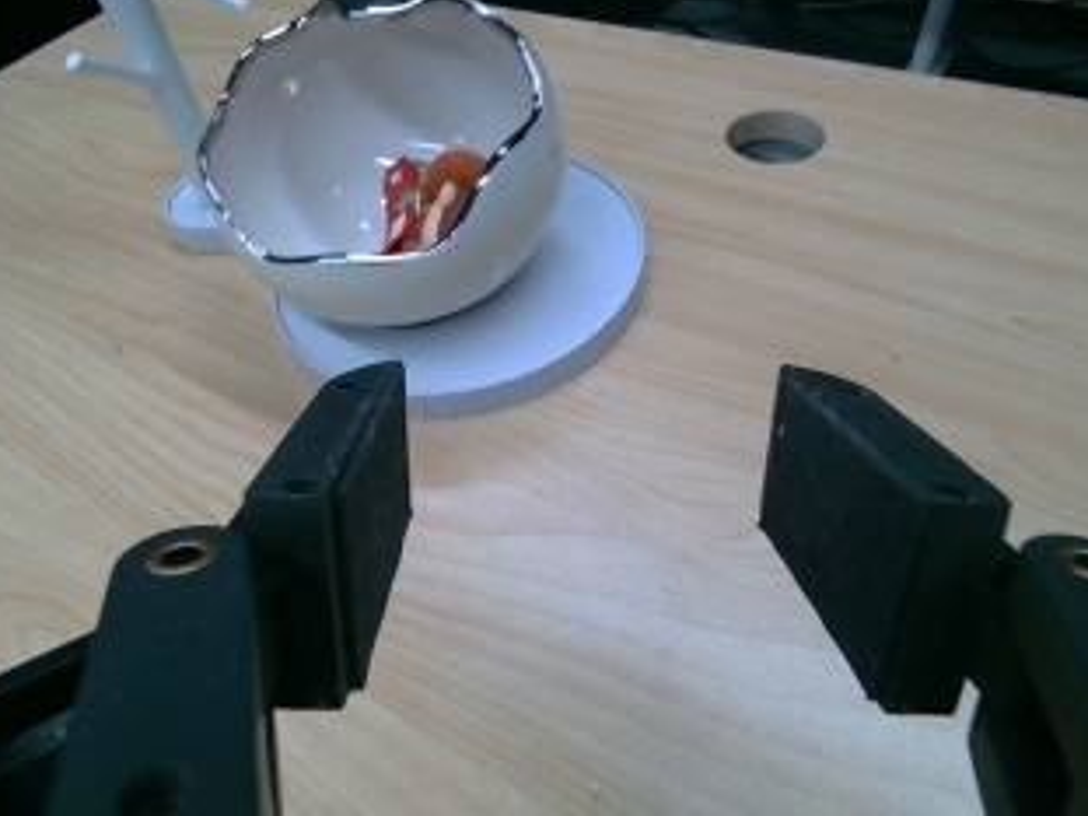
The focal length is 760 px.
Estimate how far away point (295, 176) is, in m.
0.334
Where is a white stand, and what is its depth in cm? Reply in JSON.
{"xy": [159, 71], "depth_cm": 33.4}
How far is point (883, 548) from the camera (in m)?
0.077
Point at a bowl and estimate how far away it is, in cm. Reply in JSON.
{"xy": [397, 75], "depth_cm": 32.8}
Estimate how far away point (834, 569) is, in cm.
8.7
